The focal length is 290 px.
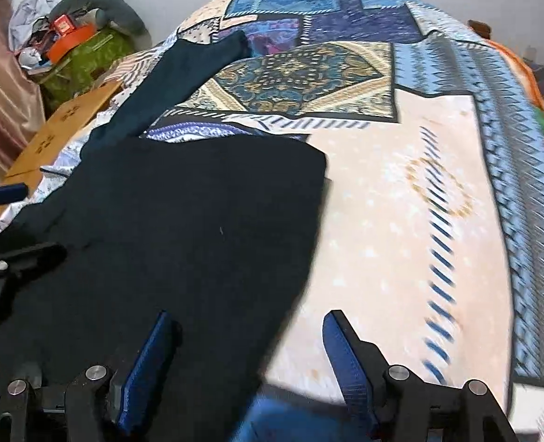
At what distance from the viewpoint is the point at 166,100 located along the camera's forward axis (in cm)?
37.0

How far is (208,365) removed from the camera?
4.03 inches

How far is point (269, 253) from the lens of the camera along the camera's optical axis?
0.137 meters

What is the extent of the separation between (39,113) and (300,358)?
1.911 metres

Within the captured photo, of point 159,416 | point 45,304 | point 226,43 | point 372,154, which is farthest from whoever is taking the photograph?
point 226,43

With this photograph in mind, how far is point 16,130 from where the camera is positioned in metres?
1.137

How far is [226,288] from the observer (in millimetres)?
124

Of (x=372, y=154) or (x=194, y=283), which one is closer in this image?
(x=194, y=283)

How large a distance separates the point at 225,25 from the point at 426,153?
1.795 feet

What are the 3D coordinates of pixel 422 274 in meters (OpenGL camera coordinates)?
(0.077, -0.025, -0.131)

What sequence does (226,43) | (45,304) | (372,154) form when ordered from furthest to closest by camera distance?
(226,43) → (372,154) → (45,304)

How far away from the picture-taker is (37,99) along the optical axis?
118.6 cm

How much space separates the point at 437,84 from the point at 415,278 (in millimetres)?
256

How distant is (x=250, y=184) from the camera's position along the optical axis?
158 millimetres

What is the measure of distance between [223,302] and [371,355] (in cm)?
6.7

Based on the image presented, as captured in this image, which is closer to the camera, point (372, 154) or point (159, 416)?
point (159, 416)

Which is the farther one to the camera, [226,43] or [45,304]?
[226,43]

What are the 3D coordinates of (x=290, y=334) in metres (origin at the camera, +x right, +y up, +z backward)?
(0.009, -0.048, -0.117)

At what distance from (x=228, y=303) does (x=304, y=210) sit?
0.062 metres

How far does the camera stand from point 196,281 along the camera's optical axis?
0.416 feet

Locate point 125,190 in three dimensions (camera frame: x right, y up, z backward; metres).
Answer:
(-0.100, 0.023, -0.180)

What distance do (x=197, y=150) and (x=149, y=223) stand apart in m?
0.063

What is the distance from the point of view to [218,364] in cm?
10.3
